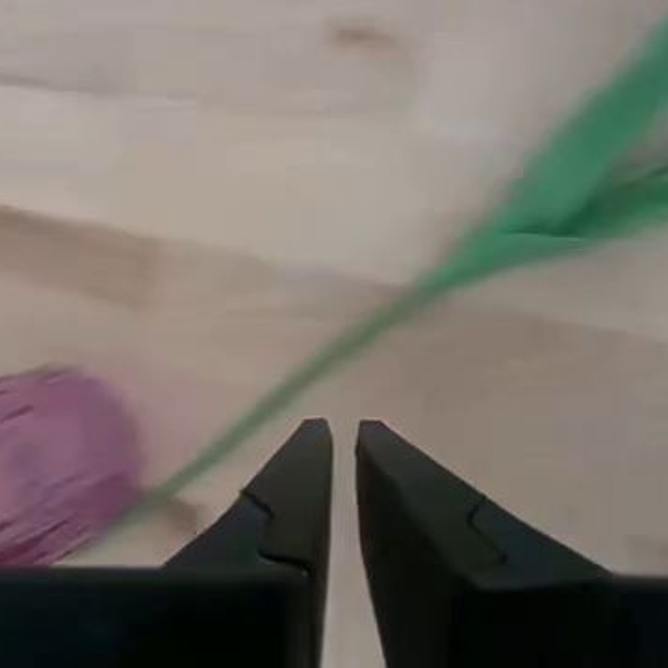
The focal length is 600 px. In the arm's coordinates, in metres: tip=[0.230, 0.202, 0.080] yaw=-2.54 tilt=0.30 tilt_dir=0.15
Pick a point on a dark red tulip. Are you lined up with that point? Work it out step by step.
Dark red tulip: pixel (565, 177)
Going straight down, the gripper lands at: (394, 332)
Error right in the image ≈ 0.046 m
Error up in the image ≈ 0.048 m
Image right, in the arm's axes = (cos(yaw), sin(yaw)) = (cos(-2.54), sin(-2.54)) = (-0.824, -0.566)
Image up, in the arm's axes = (-sin(yaw), cos(yaw)) = (0.566, -0.824)
Move = error right * image right + error up * image up = 0.046 * (-0.824, -0.566) + 0.048 * (0.566, -0.824) = (-0.011, -0.066) m
New position = tip + move = (0.230, 0.202) + (-0.011, -0.066) = (0.219, 0.136) m
Distance to move = sqrt((-0.011)^2 + (-0.066)^2) = 0.067 m
Lined up (within 0.02 m)? 0.067 >= 0.02, so no
